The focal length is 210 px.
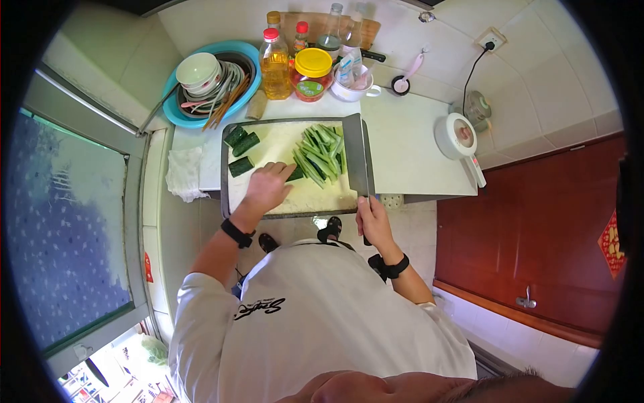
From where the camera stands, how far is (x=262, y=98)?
53.8cm

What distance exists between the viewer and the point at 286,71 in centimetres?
45.4

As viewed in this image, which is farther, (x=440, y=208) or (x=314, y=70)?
(x=440, y=208)

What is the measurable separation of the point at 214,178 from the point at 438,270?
5.402 ft

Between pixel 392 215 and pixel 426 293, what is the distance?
1.11 meters

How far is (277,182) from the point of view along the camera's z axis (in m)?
0.44

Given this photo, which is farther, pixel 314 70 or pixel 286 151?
pixel 286 151

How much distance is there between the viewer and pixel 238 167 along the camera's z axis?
1.636ft

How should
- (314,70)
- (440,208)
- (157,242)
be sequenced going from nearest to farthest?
(314,70) < (157,242) < (440,208)

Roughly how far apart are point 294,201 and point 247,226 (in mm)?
171

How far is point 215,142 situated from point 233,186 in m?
0.15

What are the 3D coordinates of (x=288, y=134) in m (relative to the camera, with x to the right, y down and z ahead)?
(-0.085, -0.200, 0.553)

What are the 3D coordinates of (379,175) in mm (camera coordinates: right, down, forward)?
(232, -112, 756)

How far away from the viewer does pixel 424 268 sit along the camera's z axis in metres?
1.50

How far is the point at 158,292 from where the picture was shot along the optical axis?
18.82 inches

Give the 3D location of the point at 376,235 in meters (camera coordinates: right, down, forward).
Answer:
(0.123, 0.063, 0.422)

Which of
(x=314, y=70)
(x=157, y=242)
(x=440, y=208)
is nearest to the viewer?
(x=314, y=70)

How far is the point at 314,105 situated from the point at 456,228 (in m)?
1.45

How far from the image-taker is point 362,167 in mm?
437

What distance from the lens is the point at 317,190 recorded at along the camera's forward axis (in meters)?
0.55

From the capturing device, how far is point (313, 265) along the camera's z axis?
374 millimetres

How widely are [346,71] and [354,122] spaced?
179 mm

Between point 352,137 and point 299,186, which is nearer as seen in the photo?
point 352,137
